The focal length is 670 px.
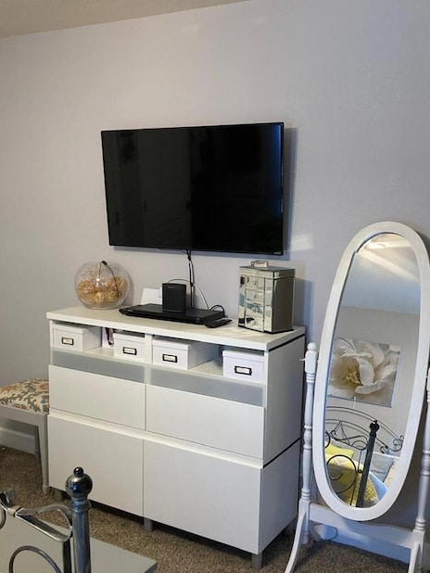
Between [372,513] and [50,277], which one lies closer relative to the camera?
[372,513]

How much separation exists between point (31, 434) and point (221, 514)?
1.64m

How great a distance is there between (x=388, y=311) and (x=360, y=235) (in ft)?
1.11

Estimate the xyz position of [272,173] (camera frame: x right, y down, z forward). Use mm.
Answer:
(254, -495, 3009)

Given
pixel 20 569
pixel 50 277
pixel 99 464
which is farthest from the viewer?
pixel 50 277

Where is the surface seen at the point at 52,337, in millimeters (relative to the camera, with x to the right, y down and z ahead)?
(-822, 260, 3369)

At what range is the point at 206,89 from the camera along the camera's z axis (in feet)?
10.7

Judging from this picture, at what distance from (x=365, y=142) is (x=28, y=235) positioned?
6.72ft

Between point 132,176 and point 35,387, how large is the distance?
1303 mm

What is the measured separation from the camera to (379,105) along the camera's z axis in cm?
286

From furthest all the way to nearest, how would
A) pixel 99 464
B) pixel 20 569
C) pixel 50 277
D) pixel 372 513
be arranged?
pixel 50 277 > pixel 99 464 > pixel 372 513 > pixel 20 569

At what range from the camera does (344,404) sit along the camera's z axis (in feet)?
9.38

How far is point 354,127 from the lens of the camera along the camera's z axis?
2920 millimetres

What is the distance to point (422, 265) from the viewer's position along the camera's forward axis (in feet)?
8.90

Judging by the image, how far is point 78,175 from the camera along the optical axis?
146 inches

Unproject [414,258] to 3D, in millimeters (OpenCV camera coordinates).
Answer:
(804, -112, 2754)

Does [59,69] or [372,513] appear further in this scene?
[59,69]

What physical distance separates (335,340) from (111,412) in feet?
3.67

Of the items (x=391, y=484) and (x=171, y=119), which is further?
(x=171, y=119)

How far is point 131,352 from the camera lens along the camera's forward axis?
10.3ft

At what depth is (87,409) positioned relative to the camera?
327 cm

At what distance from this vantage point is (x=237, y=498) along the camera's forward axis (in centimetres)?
286

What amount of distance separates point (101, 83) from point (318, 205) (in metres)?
1.36
